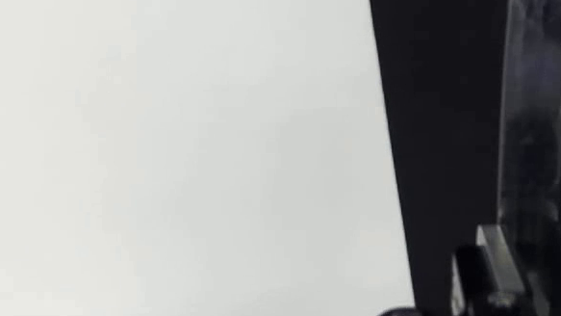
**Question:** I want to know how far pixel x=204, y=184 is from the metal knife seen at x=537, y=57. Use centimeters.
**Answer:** Approximately 18.5cm

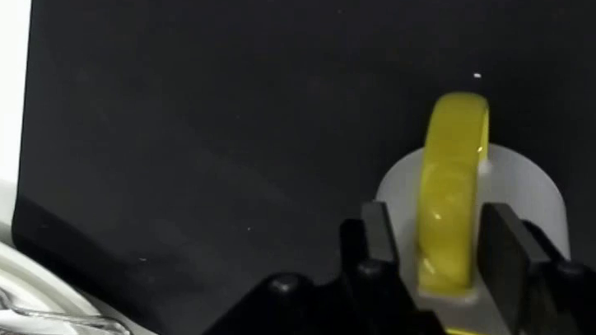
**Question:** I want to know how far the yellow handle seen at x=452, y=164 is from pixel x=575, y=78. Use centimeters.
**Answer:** Approximately 7.6cm

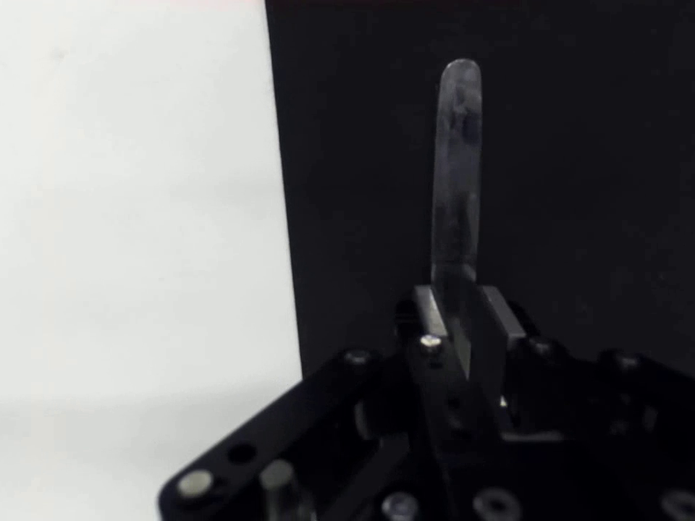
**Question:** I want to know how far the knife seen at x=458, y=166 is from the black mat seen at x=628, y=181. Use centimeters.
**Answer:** Approximately 5.4cm

